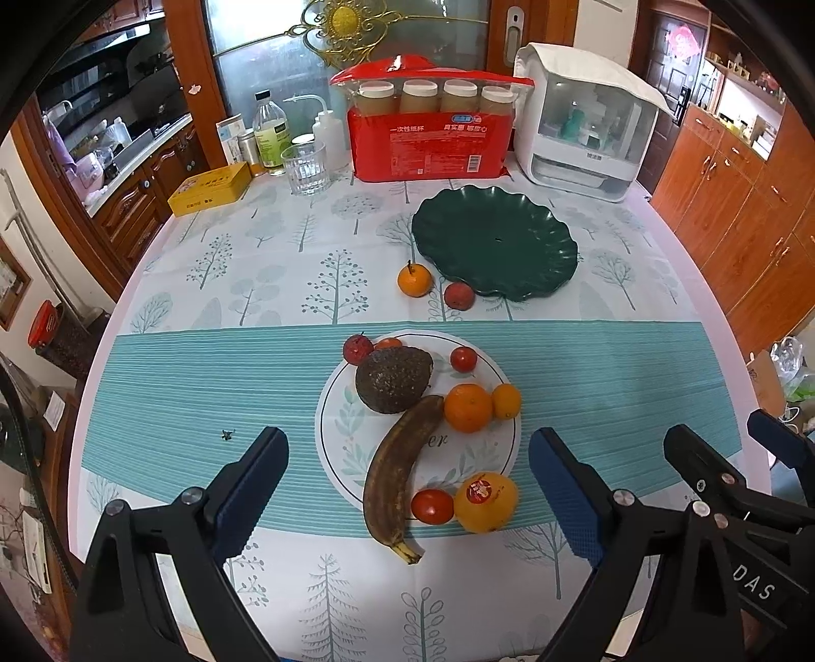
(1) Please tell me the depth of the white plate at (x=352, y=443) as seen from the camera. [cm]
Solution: 29.0 centimetres
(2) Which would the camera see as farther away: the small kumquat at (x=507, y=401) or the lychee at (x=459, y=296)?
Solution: the lychee
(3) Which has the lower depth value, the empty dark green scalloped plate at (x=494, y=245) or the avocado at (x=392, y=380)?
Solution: the avocado
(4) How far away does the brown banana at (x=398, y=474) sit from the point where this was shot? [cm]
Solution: 24.5 centimetres
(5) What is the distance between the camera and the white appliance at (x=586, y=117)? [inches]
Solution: 15.4 inches
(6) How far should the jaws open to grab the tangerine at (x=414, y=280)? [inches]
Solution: 1.7 inches
